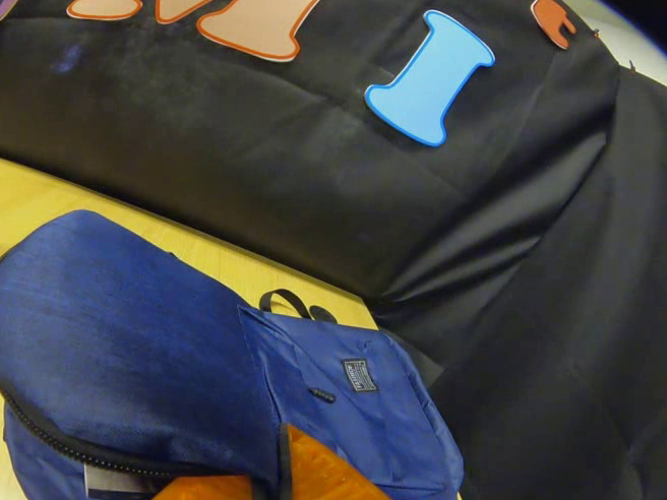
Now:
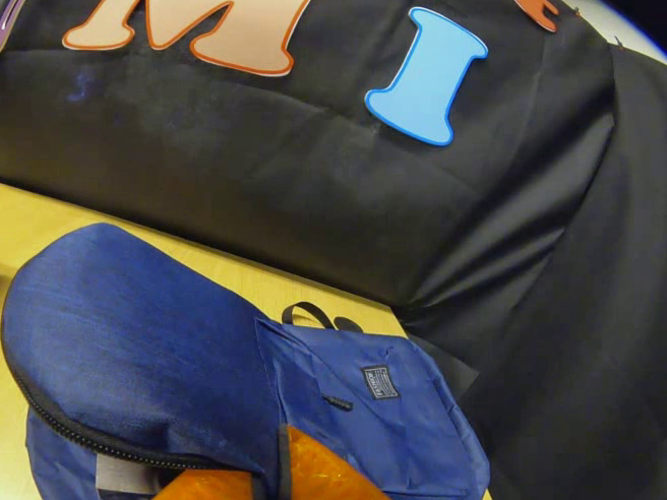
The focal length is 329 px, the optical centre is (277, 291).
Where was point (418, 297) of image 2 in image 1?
[391, 291]
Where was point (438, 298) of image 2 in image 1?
[411, 293]
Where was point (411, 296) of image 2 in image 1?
[384, 289]
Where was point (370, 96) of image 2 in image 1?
[371, 90]
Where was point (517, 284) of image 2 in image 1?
[488, 286]
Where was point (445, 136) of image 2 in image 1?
[438, 138]
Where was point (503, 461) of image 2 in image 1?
[468, 458]
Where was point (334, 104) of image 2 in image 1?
[333, 94]
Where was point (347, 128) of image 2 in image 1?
[342, 119]
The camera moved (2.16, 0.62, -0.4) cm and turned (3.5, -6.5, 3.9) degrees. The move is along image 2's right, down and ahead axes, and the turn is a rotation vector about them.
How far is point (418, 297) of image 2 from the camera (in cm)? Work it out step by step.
In image 1: (391, 291)
Lens distortion: too large to triangulate
Estimated depth ≈ 65.1 cm
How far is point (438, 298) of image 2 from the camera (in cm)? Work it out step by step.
In image 1: (411, 293)
Lens distortion: too large to triangulate
Estimated depth ≈ 63.7 cm
